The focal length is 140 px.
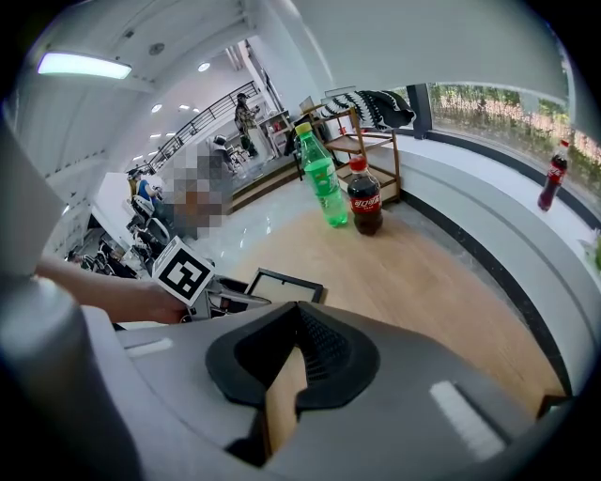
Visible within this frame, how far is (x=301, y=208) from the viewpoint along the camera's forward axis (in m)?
1.473

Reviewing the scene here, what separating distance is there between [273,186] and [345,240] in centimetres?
217.8

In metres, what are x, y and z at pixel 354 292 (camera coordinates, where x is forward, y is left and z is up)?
(0.224, -0.092, -0.095)

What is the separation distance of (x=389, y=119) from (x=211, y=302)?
37.52 inches

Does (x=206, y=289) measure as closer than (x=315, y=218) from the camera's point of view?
Yes

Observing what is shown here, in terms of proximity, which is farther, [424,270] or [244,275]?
[244,275]

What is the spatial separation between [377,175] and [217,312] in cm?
135.8

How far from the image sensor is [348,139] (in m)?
1.047

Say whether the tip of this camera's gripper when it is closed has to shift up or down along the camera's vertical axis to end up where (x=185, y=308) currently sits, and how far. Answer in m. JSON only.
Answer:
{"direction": "down", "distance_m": 0.053}

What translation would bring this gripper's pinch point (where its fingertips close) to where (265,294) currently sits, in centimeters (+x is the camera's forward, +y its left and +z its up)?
(16.7, 6.5, -6.5)

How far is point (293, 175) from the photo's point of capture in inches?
86.21

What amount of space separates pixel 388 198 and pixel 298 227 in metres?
0.858

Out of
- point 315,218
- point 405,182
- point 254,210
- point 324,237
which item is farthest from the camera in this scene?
point 254,210

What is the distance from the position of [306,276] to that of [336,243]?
10.1 cm

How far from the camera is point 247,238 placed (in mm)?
1524

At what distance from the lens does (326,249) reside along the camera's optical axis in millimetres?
316

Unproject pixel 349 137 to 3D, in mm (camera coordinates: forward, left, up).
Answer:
(1095, -444, 896)

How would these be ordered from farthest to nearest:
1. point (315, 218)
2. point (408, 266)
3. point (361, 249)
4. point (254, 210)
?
point (254, 210), point (315, 218), point (361, 249), point (408, 266)

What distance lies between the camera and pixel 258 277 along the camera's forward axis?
0.977 ft

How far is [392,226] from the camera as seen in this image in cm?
28.0

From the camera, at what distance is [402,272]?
0.682 feet

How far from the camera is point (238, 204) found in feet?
7.522

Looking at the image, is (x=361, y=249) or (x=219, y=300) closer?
(x=219, y=300)

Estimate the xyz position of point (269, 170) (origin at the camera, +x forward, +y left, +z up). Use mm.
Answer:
(2518, 597, 1255)

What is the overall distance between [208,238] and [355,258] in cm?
240.8

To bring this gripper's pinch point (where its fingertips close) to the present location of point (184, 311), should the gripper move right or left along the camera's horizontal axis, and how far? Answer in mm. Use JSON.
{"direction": "left", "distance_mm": 167}

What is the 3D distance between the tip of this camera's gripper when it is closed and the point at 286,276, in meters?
0.176
